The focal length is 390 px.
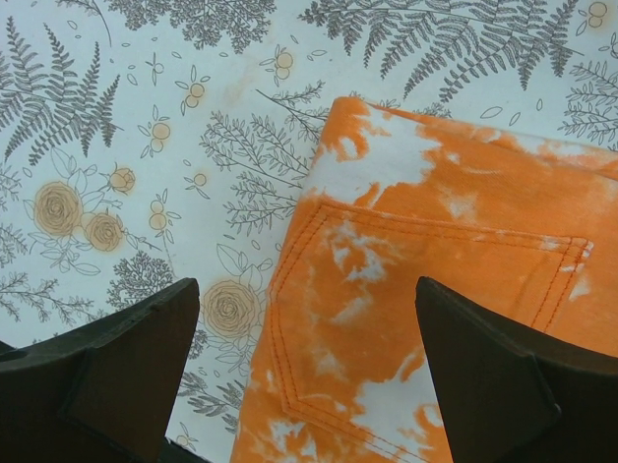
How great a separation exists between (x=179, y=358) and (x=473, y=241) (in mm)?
150

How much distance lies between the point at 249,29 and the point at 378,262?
168mm

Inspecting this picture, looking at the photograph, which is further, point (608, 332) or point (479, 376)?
point (608, 332)

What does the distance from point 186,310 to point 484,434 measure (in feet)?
0.316

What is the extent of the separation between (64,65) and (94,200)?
9.6cm

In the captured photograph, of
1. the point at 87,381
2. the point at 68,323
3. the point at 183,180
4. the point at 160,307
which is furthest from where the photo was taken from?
the point at 68,323

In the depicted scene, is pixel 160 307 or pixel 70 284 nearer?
pixel 160 307

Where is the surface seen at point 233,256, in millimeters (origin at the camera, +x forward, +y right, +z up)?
(255, -50, -16)

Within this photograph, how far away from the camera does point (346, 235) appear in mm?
209

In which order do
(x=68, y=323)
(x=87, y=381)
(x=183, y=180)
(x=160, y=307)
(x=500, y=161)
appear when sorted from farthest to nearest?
(x=68, y=323) → (x=183, y=180) → (x=500, y=161) → (x=160, y=307) → (x=87, y=381)

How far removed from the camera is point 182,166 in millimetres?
258

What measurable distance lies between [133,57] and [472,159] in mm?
227

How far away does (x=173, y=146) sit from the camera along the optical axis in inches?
10.19

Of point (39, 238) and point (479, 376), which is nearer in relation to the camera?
point (479, 376)

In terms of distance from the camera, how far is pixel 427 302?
136mm

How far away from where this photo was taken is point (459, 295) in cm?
12.2

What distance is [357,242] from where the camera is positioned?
209 millimetres

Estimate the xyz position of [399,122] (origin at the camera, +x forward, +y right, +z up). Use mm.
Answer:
(196, 46, 55)

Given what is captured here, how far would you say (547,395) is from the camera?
6.6 centimetres

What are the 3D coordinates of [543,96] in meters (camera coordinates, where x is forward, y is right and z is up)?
(0.218, 0.133, 0.077)

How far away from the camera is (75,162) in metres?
0.272

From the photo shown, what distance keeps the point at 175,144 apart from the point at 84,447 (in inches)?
8.42

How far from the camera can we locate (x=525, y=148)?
0.209m
